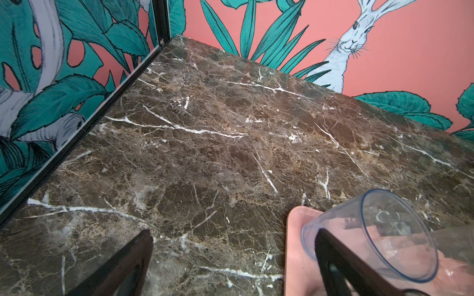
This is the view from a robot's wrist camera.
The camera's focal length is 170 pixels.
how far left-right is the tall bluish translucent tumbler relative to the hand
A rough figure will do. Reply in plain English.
I'd say 20 cm to the right.
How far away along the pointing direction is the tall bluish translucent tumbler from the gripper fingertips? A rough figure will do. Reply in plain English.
Around 6 cm forward.
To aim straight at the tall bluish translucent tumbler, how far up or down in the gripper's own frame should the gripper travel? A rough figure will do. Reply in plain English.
Roughly 9 cm down.
